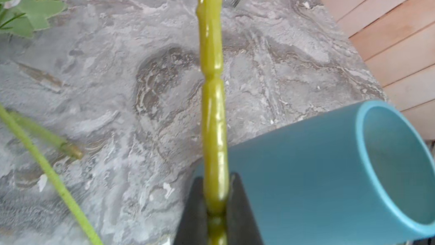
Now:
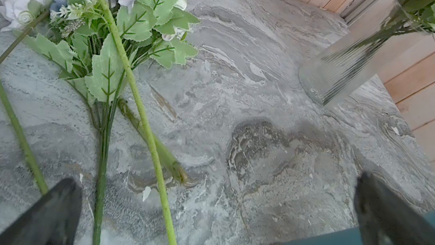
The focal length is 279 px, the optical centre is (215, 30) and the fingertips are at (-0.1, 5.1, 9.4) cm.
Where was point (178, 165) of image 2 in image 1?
[69, 145]
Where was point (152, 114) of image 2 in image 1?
[27, 96]
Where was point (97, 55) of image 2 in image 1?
out of view
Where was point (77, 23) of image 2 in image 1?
out of view
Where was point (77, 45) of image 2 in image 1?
out of view
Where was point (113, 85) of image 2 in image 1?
out of view
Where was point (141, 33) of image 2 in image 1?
out of view
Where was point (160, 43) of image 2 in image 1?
[4, 12]
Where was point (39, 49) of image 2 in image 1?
out of view
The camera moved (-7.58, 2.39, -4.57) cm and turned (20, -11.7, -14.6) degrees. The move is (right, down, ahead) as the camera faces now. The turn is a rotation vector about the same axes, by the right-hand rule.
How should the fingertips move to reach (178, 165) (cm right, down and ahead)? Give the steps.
In image 1: (69, 145)
Lens distortion: small
Without the rotation = (69, 145) rotated by (-20, 11.7, 14.6) degrees = (76, 220)
Shift in x = 76 - 178 = -102 px
Pixels from centre = 76 - 215 = -139 px
Depth = (focal length · move right - pixels from centre · move ahead) / shift = (279 · (-7.58) - (-139) · (-4.57)) / (-102) = (-2114.82 - 635.23) / (-102) = -2750.05 / (-102) = 27.0 cm
Right of the camera ≈ -3.5 cm
Down from the camera ≈ 12.2 cm
Offset = (right, down, depth) - fingertips = (-3.5, 12.2, 27.0) - (-0.1, 5.1, 9.4) = (-3.4, 7.1, 17.6) cm
Between the fingers? no
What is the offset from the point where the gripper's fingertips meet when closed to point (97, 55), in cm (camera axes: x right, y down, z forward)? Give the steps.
In image 1: out of view, so can't triangulate
Estimated depth ≈ 29.3 cm
Right of the camera = (x - centre x) · depth / focal length = (97 - 215) · 29.3 / 279 = -12.4 cm
Down from the camera = (y - centre y) · depth / focal length = (55 - 30) · 29.3 / 279 = 2.6 cm
Offset = (right, down, depth) - fingertips = (-12.4, 2.6, 29.3) - (-0.1, 5.1, 9.4) = (-12.3, -2.5, 19.9) cm
Between the fingers? no
